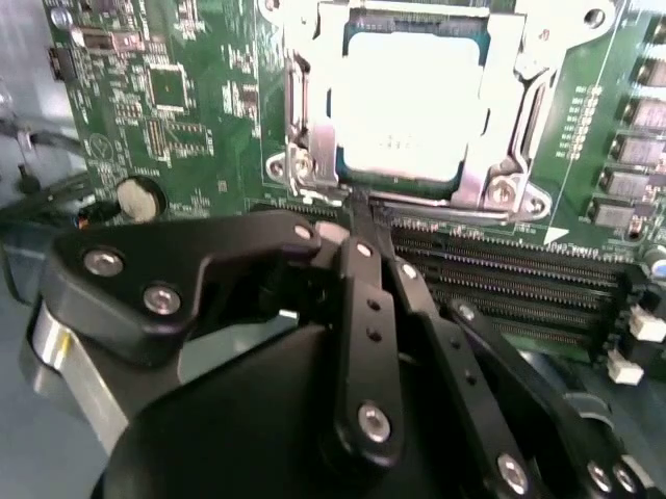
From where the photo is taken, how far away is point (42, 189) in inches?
8.45

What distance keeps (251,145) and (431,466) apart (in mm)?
127

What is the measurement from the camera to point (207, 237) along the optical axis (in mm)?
90

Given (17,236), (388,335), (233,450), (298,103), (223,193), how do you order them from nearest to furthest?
(233,450)
(388,335)
(298,103)
(223,193)
(17,236)

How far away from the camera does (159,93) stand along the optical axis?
0.160 m

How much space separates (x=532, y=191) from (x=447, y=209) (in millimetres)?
28

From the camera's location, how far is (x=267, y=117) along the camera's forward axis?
152mm

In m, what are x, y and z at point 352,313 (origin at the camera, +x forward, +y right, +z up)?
(0.085, 0.004, -0.014)

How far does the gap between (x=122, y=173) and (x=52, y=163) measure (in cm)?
6.3

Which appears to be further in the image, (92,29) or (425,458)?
(92,29)

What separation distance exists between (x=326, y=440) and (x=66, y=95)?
0.673 feet

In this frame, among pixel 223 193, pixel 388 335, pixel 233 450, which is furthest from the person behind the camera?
pixel 223 193

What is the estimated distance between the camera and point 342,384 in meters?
0.066

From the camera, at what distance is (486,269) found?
15.4 cm

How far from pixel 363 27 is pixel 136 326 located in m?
0.105

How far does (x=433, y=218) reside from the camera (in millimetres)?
150

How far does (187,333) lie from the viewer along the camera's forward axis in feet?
0.230

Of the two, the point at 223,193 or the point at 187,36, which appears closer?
the point at 187,36

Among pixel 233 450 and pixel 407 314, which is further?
pixel 407 314

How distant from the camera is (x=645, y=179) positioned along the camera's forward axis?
0.121 meters

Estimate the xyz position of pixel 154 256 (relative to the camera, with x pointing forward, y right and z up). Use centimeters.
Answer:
(7.8, -3.3, -0.2)

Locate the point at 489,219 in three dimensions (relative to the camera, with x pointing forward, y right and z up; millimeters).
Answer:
(144, 55, 10)

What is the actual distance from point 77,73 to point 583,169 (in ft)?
0.632
